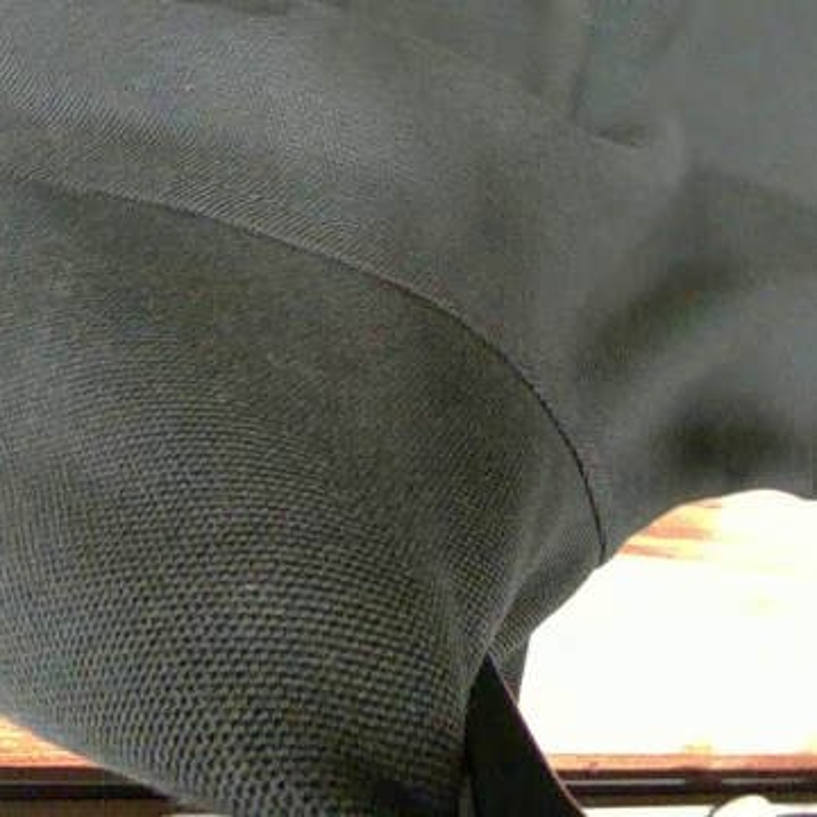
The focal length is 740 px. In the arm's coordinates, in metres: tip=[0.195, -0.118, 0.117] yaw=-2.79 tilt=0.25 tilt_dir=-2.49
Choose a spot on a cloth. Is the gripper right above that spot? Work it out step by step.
Cloth: pixel (257, 473)
Spot straight below the gripper: (323, 358)
Offset right in the picture ≈ -0.019 m
Offset up in the picture ≈ 0.028 m (measured in the arm's xy plane; from this camera angle, the point appears below the landing spot)
Picture right, in the arm's axes = (cos(yaw), sin(yaw)) = (cos(-2.79), sin(-2.79)) = (-0.939, -0.344)
Picture up, in the arm's axes = (-sin(yaw), cos(yaw)) = (0.344, -0.939)
Move = offset right × picture right + offset up × picture up = -0.019 × (-0.939, -0.344) + 0.028 × (0.344, -0.939) = (0.027, -0.020) m
Goal = tip + move = (0.195, -0.118) + (0.027, -0.020) = (0.222, -0.138) m
Distance to move = √(0.027² + (-0.020)²) = 0.034 m
Lined up (within 0.02 m)? 0.034 ≥ 0.02, so no
